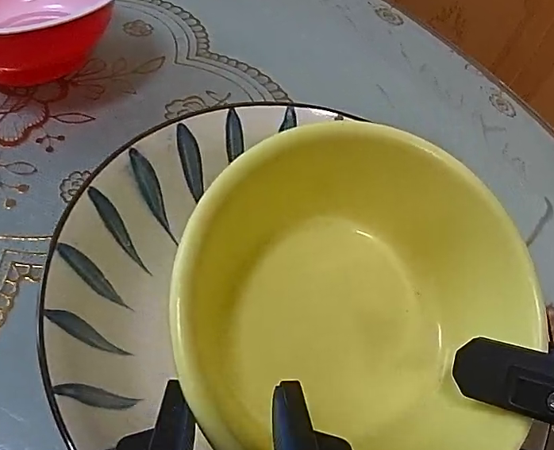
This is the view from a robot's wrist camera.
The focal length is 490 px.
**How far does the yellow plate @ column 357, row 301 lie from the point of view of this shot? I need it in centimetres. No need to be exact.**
16

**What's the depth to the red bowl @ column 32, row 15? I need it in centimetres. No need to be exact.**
27

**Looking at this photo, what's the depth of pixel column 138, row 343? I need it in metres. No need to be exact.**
0.16

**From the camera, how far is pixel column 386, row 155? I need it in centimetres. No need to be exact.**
15

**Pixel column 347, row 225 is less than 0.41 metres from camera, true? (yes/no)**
Yes.

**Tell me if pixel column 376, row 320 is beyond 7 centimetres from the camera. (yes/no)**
Yes.

